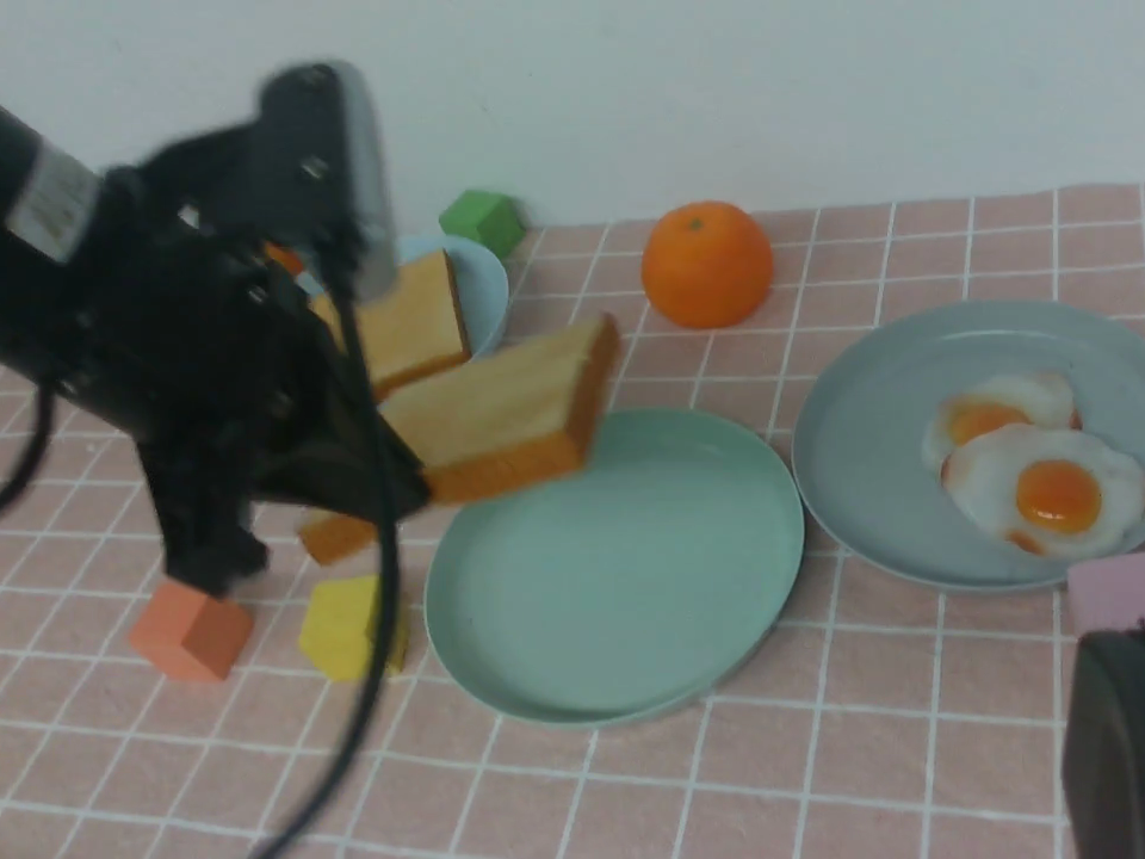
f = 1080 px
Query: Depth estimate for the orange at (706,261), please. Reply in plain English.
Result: Depth: 59.4 centimeters.
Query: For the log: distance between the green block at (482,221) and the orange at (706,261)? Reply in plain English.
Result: Approximately 19.9 centimeters.
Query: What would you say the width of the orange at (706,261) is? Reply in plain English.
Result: Just about 7.6 centimeters.
